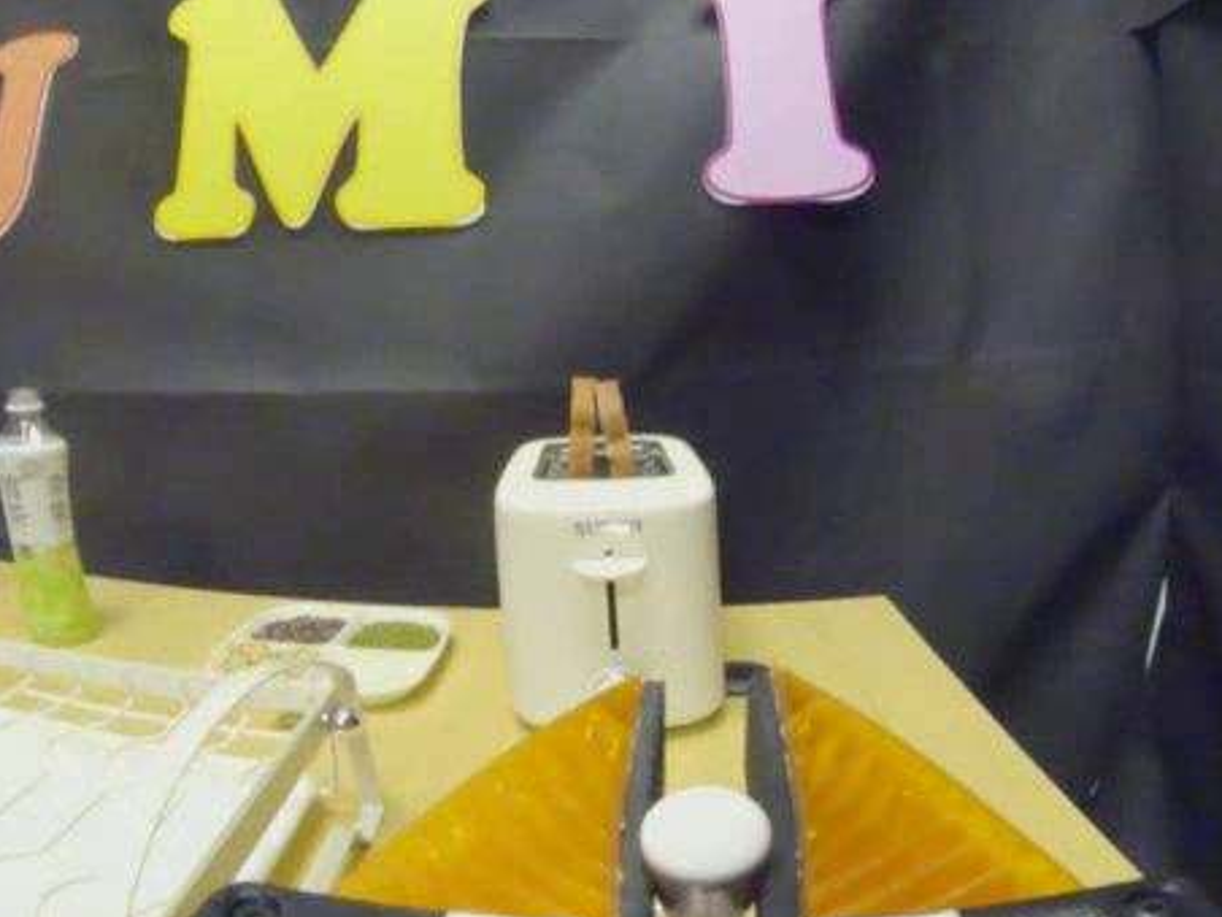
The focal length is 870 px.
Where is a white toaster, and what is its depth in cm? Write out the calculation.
Location: (609, 542)
Endpoints: (497, 585), (716, 577)
Size in the image = sqrt((716 - 497)^2 + (585 - 577)^2) = 219 px
True size: about 11.8 cm
Distance = focal length * true size / size in the image = 870 * 11.8 / 219 = 46.9 cm
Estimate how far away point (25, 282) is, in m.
0.715
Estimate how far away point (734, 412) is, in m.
0.808
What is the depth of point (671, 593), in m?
0.439
